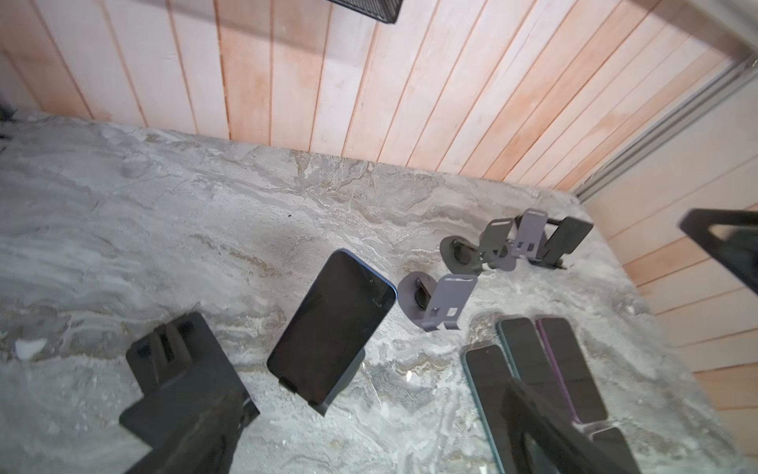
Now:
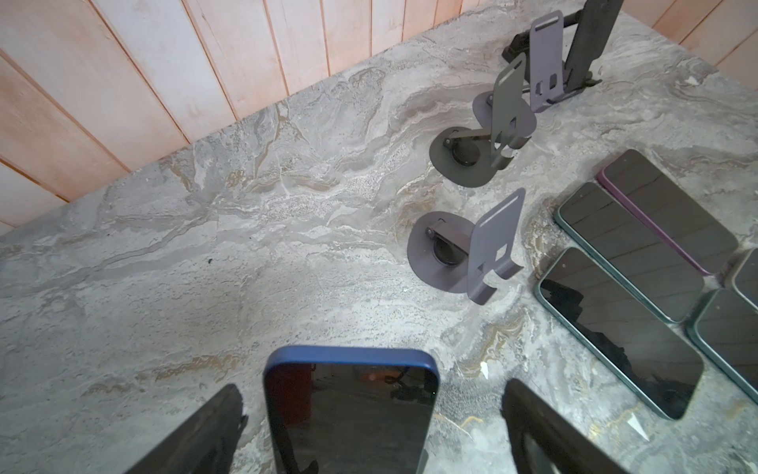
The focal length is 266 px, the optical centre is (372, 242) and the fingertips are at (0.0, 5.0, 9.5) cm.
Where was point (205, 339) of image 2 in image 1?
[265, 251]
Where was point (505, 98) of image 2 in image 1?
[493, 235]
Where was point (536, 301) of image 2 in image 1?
[460, 361]
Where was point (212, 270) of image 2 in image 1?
[288, 221]
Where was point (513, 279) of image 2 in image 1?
[453, 339]
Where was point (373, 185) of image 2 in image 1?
[399, 237]
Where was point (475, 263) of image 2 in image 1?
[432, 305]
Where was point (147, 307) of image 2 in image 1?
[245, 215]
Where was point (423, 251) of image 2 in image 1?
[409, 289]
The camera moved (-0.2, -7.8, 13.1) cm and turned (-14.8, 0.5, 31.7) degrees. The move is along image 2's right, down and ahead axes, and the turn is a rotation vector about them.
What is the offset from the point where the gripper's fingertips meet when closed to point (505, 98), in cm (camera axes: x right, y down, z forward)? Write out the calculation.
Match in image 1: (493, 235)
Lens distortion: small
With the camera's turn undone = (493, 235) rotated by (14.8, -0.5, -31.7) degrees = (456, 100)
Disparity in x = 456 - 505 = -49 px
Pixels from centre = 456 - 372 = 84 px
Depth = (focal length * move right - pixels from centre * move ahead) / disparity = (266 * (-0.2) - 84 * 13.1) / (-49) = (-53.2 - 1100.4) / (-49) = -1153.6 / (-49) = 23.5 cm
Right of the camera ≈ 11.8 cm
Down from the camera ≈ -11.9 cm
Offset = (right, down, depth) - fingertips = (11.8, -11.9, 23.5) - (0.0, 5.0, 9.5) = (11.8, -16.9, 14.0) cm
Between the fingers? no
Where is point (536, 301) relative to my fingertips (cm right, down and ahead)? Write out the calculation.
Match in image 1: (460, 361)
Lens distortion: small, but non-square pixels can throw off triangulation
Estimated depth ≈ 25.7 cm
Right of the camera ≈ 15.9 cm
Down from the camera ≈ 5.4 cm
Offset = (right, down, depth) - fingertips = (15.9, 5.4, 25.7) - (0.0, 5.0, 9.5) = (15.9, 0.4, 16.2) cm
Between the fingers? no
